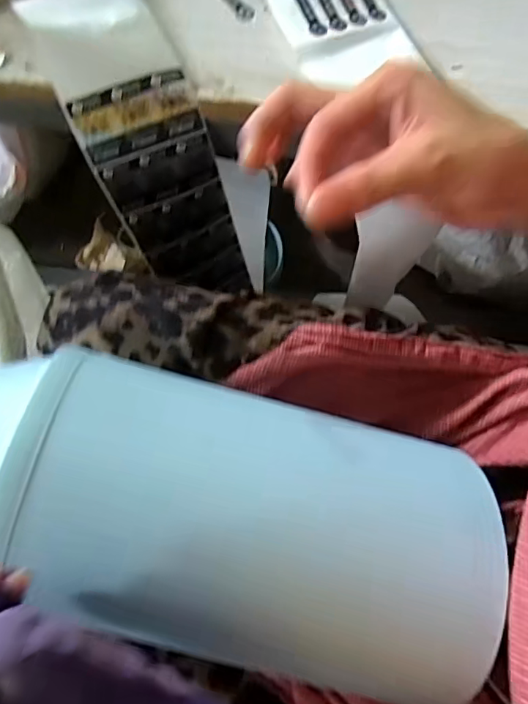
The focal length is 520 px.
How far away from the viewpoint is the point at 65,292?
1.298 ft

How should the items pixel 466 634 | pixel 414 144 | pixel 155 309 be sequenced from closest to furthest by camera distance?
pixel 414 144
pixel 466 634
pixel 155 309

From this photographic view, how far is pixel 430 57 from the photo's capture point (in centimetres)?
42.9

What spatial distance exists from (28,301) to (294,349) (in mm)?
266

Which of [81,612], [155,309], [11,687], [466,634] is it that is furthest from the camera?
[155,309]

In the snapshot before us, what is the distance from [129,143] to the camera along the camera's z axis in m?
0.410

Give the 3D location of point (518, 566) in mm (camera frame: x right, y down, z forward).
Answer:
(132, 111, 290)

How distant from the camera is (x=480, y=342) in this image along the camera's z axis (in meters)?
0.476

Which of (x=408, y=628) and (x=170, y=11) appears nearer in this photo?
(x=408, y=628)

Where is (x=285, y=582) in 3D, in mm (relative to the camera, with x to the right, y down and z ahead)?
(11, 125, 297)

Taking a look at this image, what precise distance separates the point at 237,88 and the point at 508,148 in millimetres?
243

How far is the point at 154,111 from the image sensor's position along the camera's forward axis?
1.319 feet

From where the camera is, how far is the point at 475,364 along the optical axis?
1.346 ft

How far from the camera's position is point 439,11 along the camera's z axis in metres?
0.439

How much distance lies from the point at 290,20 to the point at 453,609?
1.439ft

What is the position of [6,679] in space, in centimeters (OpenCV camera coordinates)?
(-8.7, 10.9, 18.0)

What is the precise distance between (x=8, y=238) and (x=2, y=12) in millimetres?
196

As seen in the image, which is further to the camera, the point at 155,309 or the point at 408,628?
the point at 155,309

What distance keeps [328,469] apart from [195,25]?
0.374 m

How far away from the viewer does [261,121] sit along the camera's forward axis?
25.5cm

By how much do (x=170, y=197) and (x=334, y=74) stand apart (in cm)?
17.6

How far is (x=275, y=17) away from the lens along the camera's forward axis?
0.422 metres

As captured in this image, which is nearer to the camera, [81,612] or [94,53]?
[81,612]
